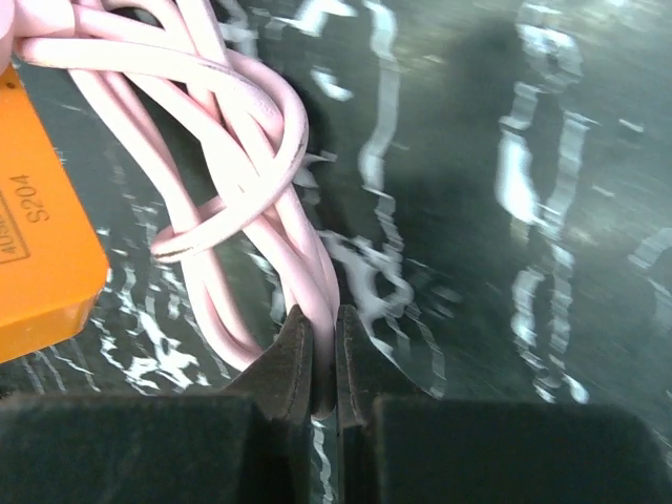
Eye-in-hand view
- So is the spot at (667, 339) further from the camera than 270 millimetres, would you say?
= nope
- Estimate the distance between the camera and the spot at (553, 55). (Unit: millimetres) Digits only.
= 122
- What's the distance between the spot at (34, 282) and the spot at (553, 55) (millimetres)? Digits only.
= 138
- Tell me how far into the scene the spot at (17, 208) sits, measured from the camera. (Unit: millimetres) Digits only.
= 100
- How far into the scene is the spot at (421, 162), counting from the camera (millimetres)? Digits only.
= 142
